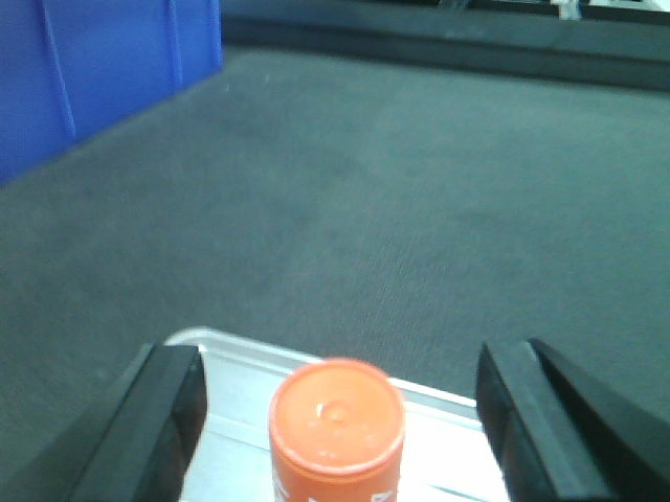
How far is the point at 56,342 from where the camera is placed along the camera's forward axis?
0.293 meters

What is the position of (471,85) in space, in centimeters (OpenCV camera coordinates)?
(19.1, -20.8, 73.4)

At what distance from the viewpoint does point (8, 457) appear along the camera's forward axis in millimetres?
234

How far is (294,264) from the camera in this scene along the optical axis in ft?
1.195

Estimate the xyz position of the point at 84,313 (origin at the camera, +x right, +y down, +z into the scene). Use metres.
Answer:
(-0.151, 0.049, 0.314)

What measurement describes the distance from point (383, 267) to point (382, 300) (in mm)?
36

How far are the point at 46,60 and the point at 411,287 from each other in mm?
372

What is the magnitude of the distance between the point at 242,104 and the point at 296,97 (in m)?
0.072

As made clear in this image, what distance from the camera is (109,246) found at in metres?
0.374

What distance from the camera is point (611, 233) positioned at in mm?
413

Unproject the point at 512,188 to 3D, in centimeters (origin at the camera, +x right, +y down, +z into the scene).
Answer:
(16.1, -4.0, 47.3)

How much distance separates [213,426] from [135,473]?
0.618 feet

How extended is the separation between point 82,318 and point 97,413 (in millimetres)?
252

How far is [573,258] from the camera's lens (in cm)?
38.2

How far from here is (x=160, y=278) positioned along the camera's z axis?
345mm

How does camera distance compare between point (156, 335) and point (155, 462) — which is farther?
point (156, 335)

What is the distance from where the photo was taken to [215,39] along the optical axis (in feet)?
2.315

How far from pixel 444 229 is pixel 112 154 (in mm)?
325

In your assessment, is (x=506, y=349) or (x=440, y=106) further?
(x=440, y=106)

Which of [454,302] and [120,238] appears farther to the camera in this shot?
[120,238]

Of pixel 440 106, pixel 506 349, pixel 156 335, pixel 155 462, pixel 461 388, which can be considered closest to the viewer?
pixel 155 462

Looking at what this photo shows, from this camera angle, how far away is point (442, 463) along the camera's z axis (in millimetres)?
238

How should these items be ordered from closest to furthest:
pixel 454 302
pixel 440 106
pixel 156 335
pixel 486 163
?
pixel 156 335 → pixel 454 302 → pixel 486 163 → pixel 440 106
